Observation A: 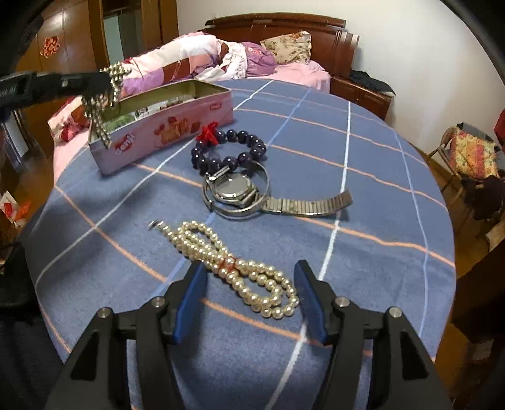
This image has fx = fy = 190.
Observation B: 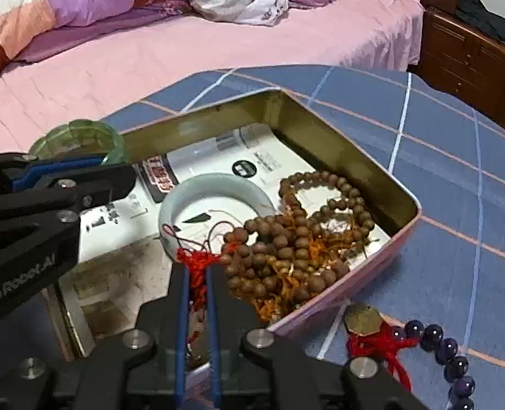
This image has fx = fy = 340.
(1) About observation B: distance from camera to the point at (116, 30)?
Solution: about 76.4 centimetres
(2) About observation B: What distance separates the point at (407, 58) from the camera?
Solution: about 116.9 centimetres
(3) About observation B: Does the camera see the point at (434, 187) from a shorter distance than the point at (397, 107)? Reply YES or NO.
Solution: YES
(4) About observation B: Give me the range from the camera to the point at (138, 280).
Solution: about 17.9 centimetres
